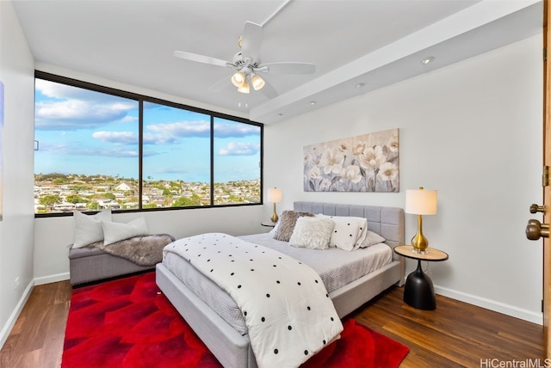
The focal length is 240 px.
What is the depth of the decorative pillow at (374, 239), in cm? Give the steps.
Edges: (363, 241), (385, 241)
Actual size ≈ 29.0 cm
Size in pixels = 385 - 363 = 22 px
Distance = focal length × actual size / size in pixels = 240 × 29.0 / 22 = 316.4 cm
